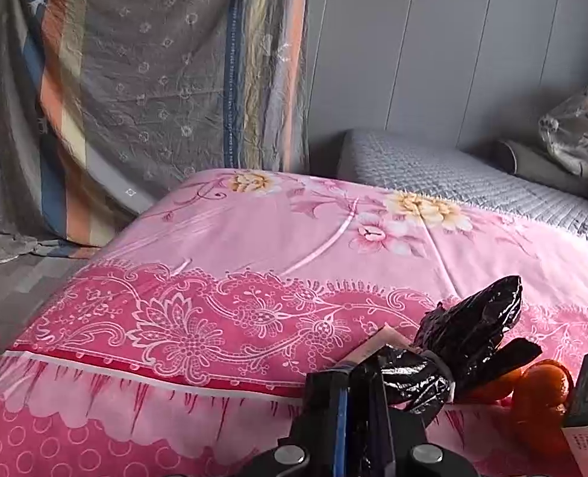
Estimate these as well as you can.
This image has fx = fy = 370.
the crumpled black plastic bag at <455, 354> z-depth	15.0 cm
d(the orange peel at <539, 396>, the pink floral bedspread at <178, 318>)	26.2 cm
distance camera to the grey panelled wall at <449, 17>	151.2 cm
the striped grey sheet at <147, 65> ↔ the grey panelled wall at <449, 17> distance	140.3 cm
